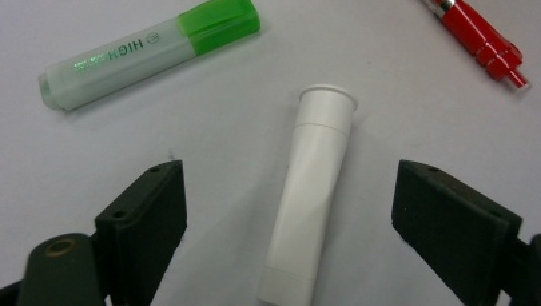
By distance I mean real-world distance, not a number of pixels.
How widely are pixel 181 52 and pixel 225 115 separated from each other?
0.042 meters

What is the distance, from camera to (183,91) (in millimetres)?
157

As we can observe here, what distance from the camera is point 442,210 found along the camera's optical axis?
0.251 ft

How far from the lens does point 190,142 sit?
14.7 centimetres

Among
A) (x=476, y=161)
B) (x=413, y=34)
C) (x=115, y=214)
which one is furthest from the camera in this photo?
(x=413, y=34)

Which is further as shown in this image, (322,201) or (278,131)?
(278,131)

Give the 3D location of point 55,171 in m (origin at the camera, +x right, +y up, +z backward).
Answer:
(-0.111, -0.010, -0.147)

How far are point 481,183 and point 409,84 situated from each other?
58 mm

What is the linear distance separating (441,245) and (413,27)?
5.13 inches

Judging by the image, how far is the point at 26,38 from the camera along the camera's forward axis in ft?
0.583

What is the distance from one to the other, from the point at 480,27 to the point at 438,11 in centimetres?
2.2

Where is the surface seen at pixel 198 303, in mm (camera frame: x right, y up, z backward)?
(-31, -64, -122)

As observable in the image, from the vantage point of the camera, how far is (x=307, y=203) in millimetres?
114

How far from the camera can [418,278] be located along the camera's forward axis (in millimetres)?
120

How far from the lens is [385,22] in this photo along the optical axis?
16.4 cm

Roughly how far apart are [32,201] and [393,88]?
0.191 metres

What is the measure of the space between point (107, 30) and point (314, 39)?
0.126 meters

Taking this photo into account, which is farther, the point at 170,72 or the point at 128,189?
the point at 170,72

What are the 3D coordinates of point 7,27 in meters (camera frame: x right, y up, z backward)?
(-0.167, 0.080, -0.182)

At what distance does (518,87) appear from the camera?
0.455 ft

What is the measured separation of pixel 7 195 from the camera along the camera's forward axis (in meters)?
0.144

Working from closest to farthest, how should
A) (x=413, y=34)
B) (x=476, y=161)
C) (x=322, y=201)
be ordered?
(x=322, y=201) → (x=476, y=161) → (x=413, y=34)

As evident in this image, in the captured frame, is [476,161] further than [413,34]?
No
